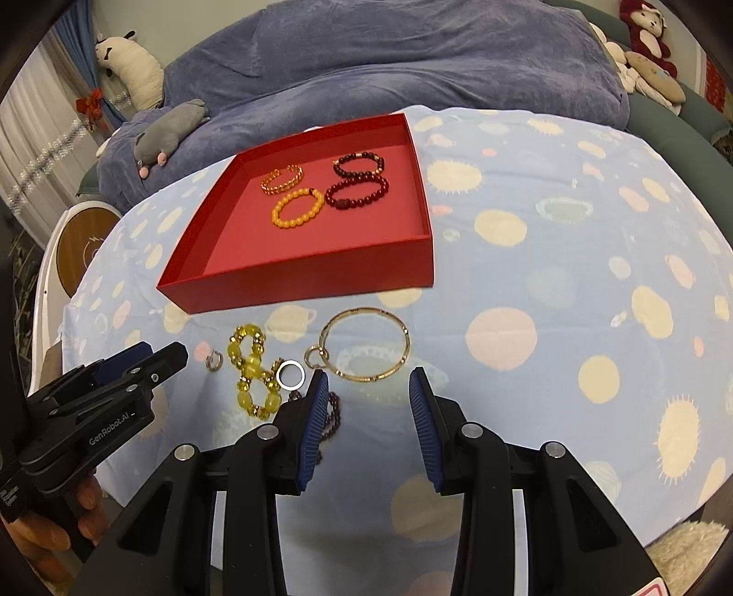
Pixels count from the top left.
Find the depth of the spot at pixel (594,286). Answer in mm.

~170 millimeters.

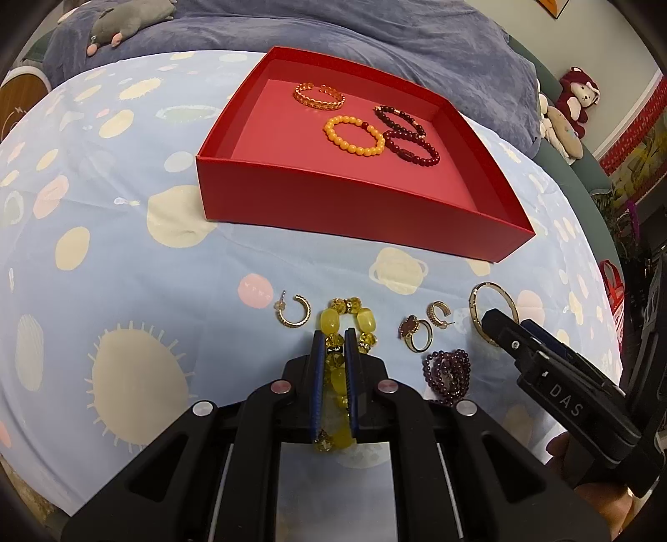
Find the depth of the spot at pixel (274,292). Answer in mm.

~134 millimeters.

